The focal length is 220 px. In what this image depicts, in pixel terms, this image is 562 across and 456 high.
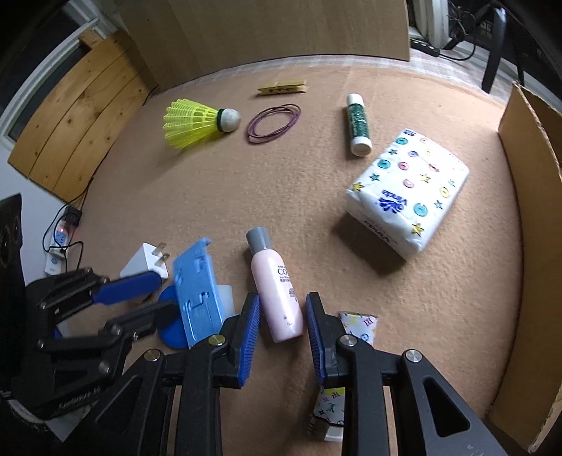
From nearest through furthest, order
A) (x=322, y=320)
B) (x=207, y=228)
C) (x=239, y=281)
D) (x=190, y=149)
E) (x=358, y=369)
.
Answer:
(x=358, y=369)
(x=322, y=320)
(x=239, y=281)
(x=207, y=228)
(x=190, y=149)

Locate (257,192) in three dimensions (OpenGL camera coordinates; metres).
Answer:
(-0.019, 0.040, -0.167)

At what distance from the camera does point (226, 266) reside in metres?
0.154

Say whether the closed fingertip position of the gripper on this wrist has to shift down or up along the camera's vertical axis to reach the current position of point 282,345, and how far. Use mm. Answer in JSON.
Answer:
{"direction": "down", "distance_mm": 27}

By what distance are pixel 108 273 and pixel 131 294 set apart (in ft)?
0.430

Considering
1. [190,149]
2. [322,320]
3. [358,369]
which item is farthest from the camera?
[190,149]

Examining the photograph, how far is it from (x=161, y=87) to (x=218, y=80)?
25.3cm

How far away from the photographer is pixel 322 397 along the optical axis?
0.097 m

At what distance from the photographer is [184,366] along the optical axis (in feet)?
0.217

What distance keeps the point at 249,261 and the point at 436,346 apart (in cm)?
13.5

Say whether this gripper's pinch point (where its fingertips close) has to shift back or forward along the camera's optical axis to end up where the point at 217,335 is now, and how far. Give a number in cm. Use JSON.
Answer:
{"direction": "back", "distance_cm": 4.9}

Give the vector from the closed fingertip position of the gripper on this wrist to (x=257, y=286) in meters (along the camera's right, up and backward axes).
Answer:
(-0.015, 0.011, 0.006)

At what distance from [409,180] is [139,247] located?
251 mm

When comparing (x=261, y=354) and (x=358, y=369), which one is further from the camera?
(x=261, y=354)

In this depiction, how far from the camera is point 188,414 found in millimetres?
42

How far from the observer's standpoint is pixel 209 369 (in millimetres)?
62

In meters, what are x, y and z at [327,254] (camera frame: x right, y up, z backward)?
(0.028, -0.007, -0.133)

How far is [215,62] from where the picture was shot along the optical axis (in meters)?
0.294

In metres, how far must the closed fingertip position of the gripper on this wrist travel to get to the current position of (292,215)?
0.060

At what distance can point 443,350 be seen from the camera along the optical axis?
8.9 cm

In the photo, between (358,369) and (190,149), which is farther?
(190,149)

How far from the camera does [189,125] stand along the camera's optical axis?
0.187 meters

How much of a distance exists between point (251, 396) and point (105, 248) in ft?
0.910

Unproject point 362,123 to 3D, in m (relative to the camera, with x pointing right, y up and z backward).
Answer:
(0.062, 0.093, -0.141)

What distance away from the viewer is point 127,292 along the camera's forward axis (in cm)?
13.5

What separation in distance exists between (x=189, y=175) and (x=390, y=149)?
19.0 centimetres

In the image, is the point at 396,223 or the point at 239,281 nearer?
the point at 396,223
